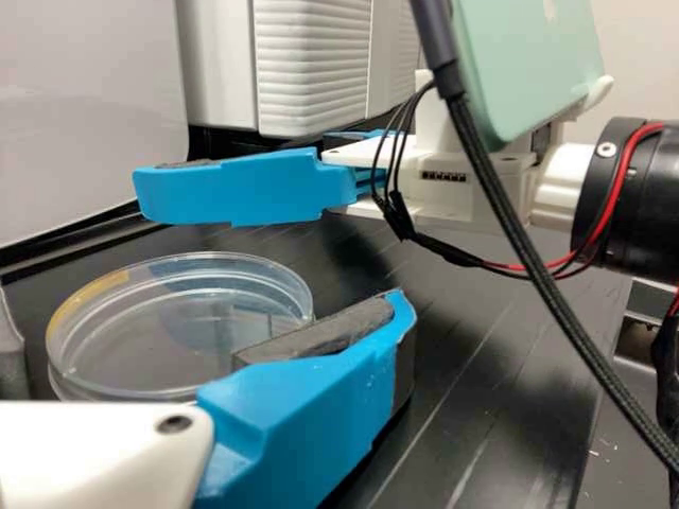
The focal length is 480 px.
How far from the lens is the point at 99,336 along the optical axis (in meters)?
0.188

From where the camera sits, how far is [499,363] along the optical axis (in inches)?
7.88

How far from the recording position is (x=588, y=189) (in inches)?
6.71

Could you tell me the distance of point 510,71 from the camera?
130 millimetres

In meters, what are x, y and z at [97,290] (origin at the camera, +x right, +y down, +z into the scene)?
(-0.097, 0.016, 0.195)

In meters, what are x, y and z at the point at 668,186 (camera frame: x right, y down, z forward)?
(0.109, -0.021, 0.156)

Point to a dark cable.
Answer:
(530, 266)

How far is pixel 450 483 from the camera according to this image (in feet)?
0.474

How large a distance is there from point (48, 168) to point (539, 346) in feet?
0.919

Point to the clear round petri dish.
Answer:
(160, 330)

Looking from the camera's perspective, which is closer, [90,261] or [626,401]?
[626,401]

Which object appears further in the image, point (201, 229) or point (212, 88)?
point (212, 88)

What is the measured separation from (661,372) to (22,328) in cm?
24.5

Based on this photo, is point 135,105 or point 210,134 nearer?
point 135,105

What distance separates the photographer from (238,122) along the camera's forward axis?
39.8 cm

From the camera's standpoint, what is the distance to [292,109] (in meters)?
0.383

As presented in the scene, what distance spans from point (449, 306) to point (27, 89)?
0.252 metres

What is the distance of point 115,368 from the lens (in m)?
0.174

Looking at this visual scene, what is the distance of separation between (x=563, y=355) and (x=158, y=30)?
1.048 feet
